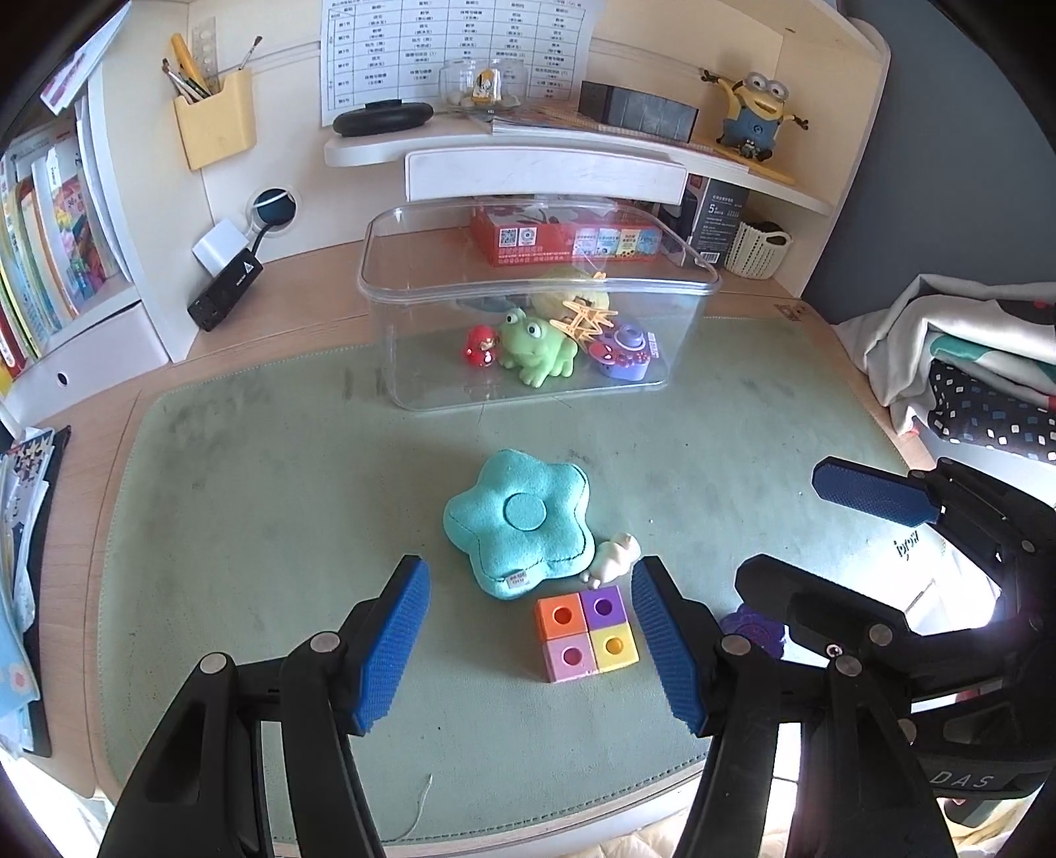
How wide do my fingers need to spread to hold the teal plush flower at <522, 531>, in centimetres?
Just about 7.5 centimetres.

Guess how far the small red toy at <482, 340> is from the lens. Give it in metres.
It's roughly 0.230 metres from the lens.

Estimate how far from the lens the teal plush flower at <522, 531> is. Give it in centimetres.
Approximately 19.6 centimetres.

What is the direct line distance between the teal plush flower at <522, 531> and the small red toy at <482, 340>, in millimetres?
About 113 millimetres.

